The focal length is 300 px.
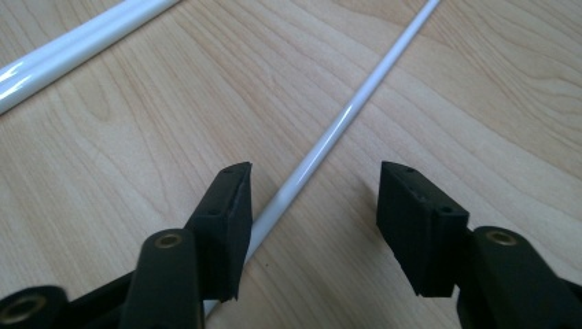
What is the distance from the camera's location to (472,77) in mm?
124

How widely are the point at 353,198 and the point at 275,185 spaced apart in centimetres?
2.9

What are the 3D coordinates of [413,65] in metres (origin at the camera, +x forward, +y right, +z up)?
(0.126, 0.053, 0.043)

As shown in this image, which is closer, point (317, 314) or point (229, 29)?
point (317, 314)

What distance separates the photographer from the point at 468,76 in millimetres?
124

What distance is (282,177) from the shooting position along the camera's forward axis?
0.112m

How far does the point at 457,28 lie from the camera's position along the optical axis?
131mm

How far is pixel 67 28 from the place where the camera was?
0.426 feet

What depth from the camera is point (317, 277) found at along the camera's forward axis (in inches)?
4.04

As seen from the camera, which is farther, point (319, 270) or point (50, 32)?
point (50, 32)

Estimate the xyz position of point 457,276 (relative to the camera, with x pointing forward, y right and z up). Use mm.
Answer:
(70, 40, -26)

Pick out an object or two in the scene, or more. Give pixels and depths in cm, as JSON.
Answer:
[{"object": "single chopstick", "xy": [330, 144], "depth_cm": 11.6}]

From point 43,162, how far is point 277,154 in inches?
3.55

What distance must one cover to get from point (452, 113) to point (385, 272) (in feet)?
0.226

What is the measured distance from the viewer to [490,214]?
0.108 metres

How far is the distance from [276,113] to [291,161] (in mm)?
21

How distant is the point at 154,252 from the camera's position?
6.1 centimetres
